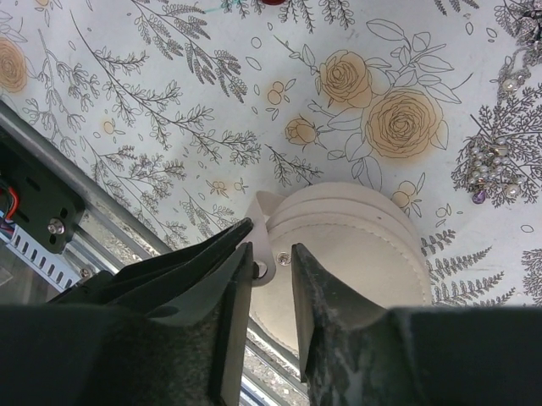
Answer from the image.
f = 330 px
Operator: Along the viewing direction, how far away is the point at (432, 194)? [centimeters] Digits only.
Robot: 19.2
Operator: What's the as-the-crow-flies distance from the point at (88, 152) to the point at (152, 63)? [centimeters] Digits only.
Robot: 9.3
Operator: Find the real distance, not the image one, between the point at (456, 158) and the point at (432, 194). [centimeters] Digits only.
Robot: 2.4
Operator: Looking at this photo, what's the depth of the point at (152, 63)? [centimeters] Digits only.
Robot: 21.5
